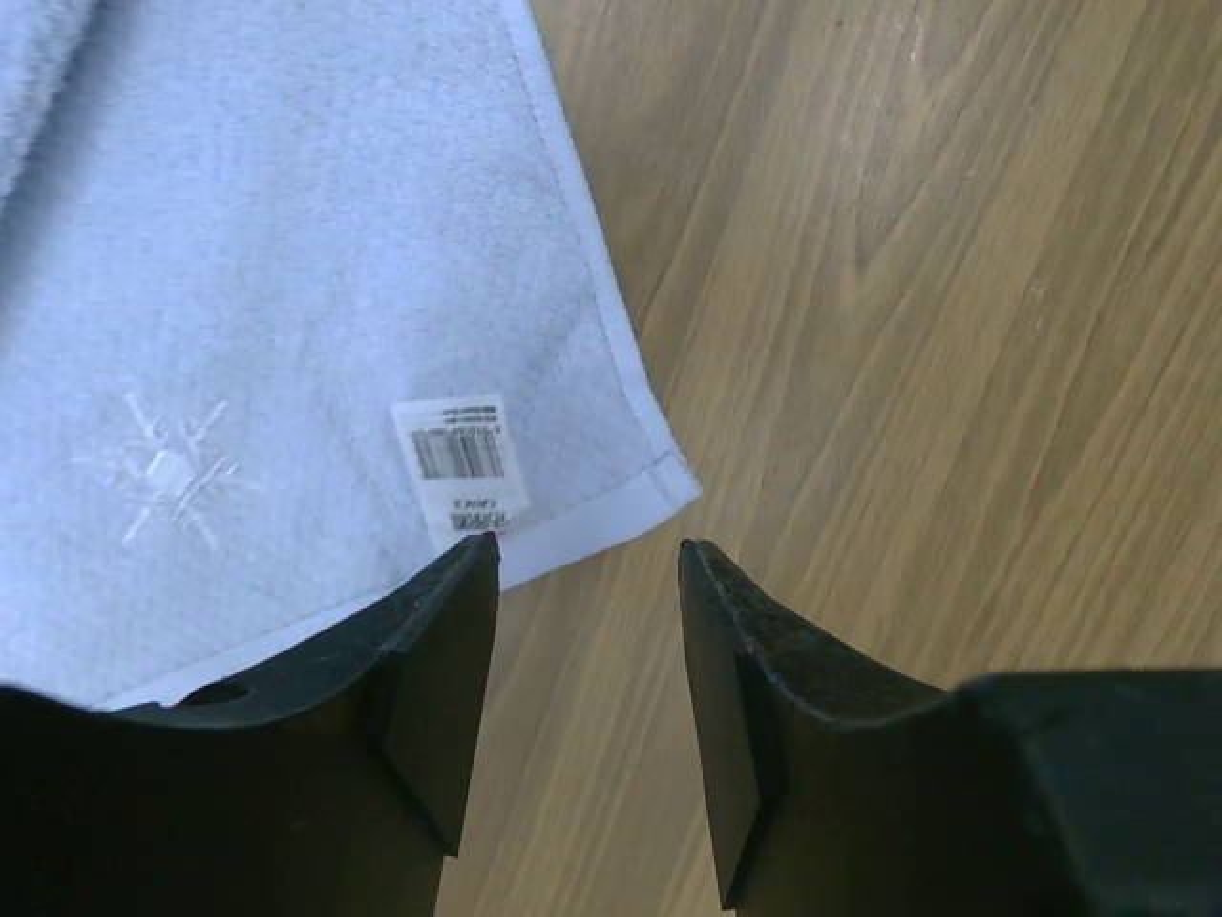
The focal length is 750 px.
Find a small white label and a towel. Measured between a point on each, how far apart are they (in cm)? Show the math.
Small white label: pixel (455, 440), depth: about 19.1 cm
Towel: pixel (316, 335), depth: about 18.1 cm
Difference in the image plane: about 4.1 cm
Depth difference = 19.1 - 18.1 = 1.0 cm
Total distance = sqrt(difference in the image plane^2 + depth difference^2) = sqrt(4.1^2 + 1.0^2) = 4.2 cm
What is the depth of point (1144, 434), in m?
0.206
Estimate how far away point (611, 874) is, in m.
0.230
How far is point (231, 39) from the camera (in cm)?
16.3
